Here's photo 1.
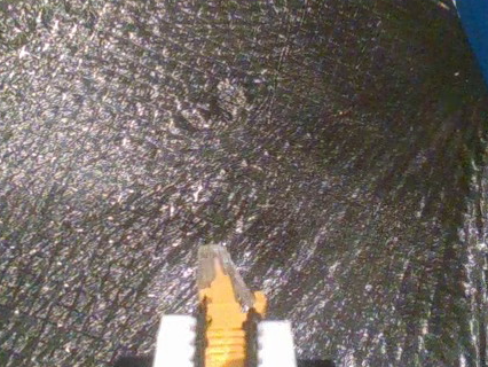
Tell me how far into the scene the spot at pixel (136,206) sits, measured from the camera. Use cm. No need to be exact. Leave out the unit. 35
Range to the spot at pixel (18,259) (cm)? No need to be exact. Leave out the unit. 33
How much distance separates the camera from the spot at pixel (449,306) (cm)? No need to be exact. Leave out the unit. 37
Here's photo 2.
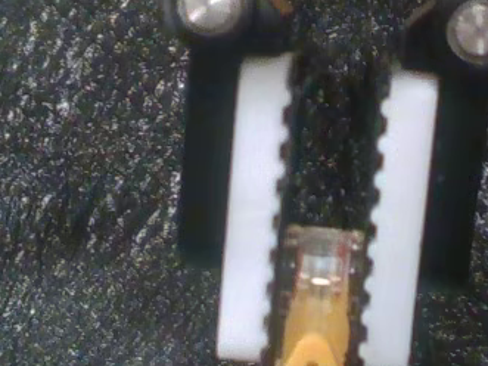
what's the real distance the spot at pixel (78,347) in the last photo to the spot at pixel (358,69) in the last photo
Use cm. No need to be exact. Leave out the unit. 18
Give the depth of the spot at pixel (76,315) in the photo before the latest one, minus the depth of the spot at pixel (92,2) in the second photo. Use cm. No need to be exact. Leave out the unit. -9
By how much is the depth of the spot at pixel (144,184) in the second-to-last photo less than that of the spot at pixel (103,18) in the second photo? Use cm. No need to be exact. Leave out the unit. 7
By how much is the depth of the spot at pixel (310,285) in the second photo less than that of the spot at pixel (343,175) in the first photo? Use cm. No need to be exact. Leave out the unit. 25
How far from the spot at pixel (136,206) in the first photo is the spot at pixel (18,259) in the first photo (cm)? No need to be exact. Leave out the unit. 6
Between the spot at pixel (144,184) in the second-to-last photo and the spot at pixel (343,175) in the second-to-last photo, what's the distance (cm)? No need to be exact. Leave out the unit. 11
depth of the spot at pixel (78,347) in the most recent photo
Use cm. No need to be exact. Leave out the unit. 41
